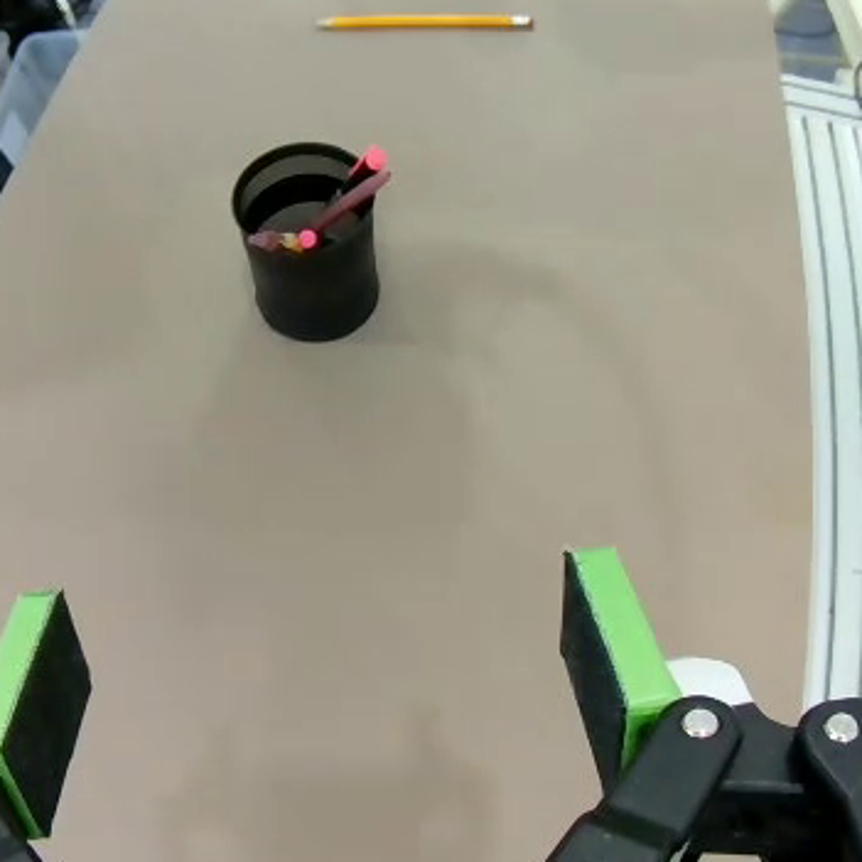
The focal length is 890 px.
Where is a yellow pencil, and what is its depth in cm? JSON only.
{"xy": [337, 20], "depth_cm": 72.2}
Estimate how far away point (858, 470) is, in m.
0.627
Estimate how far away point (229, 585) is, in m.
0.502
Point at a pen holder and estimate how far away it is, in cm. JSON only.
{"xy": [315, 295], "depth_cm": 52.9}
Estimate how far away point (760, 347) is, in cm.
54.2
